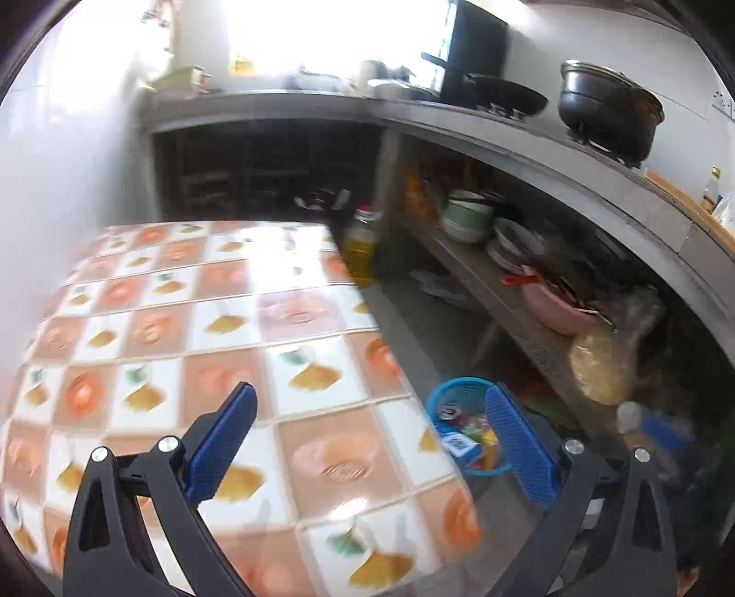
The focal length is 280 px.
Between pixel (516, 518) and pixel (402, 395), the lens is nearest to pixel (402, 395).
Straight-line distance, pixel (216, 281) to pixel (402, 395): 31.9 centimetres.
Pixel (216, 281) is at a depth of 39.1 centimetres.
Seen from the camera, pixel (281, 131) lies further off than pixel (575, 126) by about 73.4 centimetres.
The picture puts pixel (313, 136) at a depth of 127.6 centimetres.
